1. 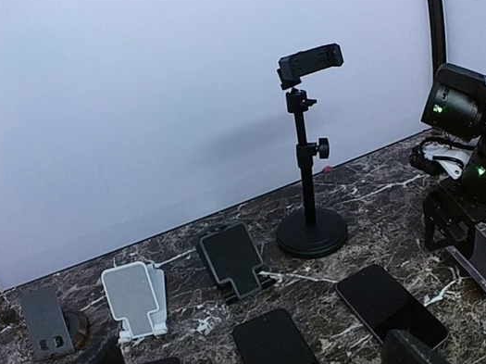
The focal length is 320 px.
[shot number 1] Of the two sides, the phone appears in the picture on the right.
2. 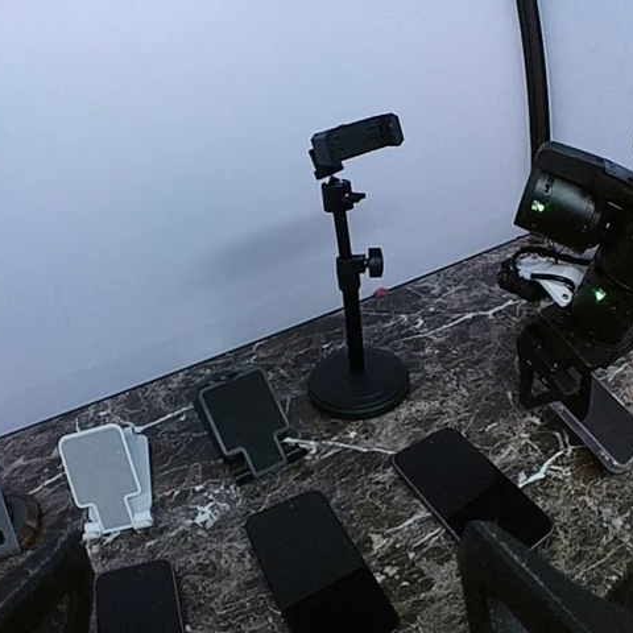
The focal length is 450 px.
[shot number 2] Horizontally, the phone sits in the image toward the right.
